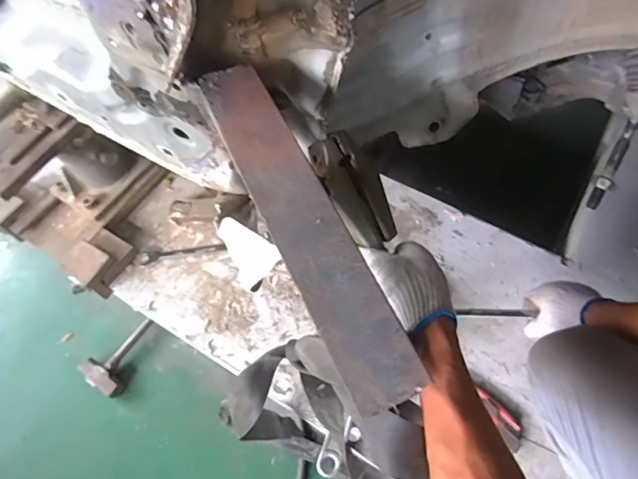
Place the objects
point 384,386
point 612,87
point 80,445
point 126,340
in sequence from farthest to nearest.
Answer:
point 126,340
point 80,445
point 612,87
point 384,386

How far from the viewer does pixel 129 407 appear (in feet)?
4.45

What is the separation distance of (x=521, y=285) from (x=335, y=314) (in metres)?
0.68

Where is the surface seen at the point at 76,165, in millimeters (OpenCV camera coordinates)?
(-473, -145, 941)

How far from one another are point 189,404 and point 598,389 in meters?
1.13

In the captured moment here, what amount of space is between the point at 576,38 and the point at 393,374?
0.46m

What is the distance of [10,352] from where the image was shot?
1.50 metres

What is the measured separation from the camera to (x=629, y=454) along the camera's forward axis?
477 mm

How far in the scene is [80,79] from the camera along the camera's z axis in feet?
1.84

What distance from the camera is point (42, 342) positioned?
4.869 feet

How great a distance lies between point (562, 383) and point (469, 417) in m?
0.24

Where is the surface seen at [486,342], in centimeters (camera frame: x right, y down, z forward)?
(30.4, 18.7, 82.0)

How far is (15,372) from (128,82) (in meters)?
1.36

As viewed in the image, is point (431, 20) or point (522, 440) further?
point (522, 440)

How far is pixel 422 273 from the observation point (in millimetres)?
434

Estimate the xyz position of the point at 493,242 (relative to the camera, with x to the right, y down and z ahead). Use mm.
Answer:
(351, 6, 910)

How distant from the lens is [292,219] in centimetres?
31.9

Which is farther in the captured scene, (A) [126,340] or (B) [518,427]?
(A) [126,340]

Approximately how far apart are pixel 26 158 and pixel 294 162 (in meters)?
0.66

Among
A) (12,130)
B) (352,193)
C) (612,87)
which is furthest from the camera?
(12,130)

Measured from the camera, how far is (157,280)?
942 mm

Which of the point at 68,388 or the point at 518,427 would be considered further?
the point at 68,388

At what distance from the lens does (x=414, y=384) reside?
10.59 inches
